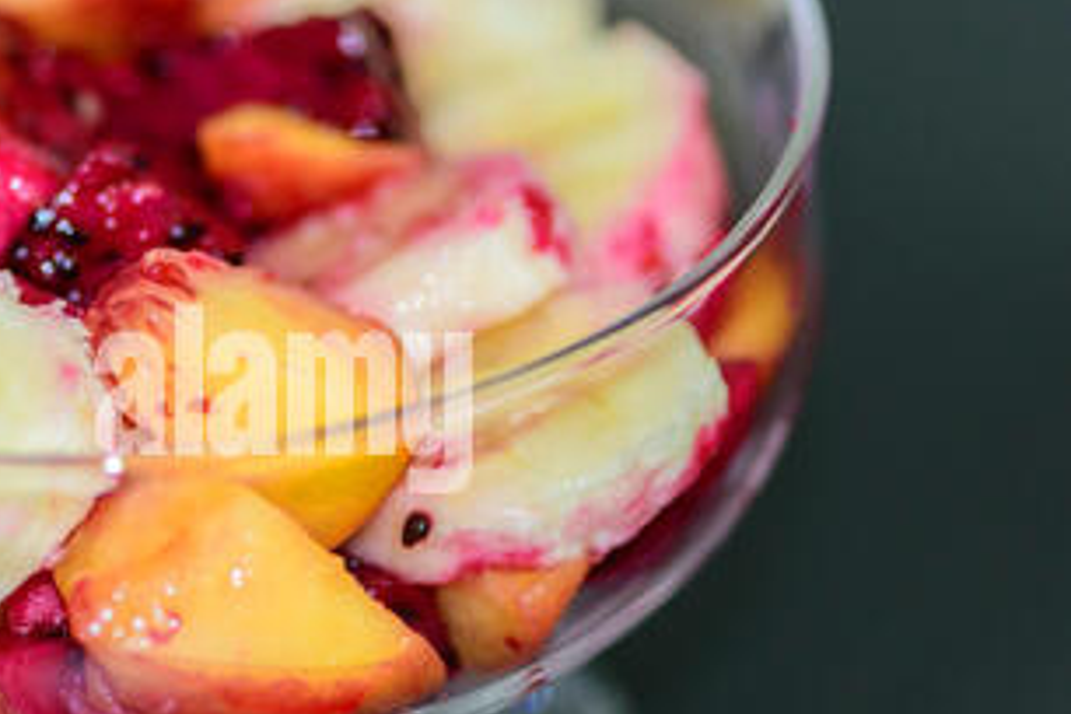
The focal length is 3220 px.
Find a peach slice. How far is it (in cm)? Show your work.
Position in the image: (232, 617)
Edge pixels: (68, 551), (428, 694)
Apparent span = √((428 − 68)² + (694 − 551)²) = 387 px
Actual span ≈ 2.3 cm
Depth = focal length × actual span ÷ apparent span = 3220 × 2.3 ÷ 387 = 19.1 cm
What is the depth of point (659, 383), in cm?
20.7
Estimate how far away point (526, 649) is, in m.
0.212
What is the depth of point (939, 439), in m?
0.283
